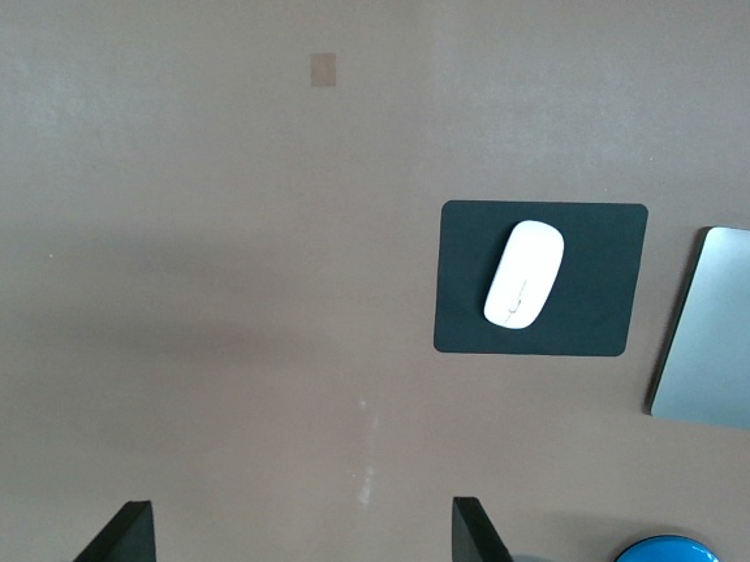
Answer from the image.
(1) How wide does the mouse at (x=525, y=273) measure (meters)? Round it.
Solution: 0.06 meters
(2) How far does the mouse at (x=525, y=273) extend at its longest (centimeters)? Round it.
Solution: 11 centimeters
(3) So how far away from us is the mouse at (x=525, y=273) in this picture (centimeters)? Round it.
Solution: 50 centimeters
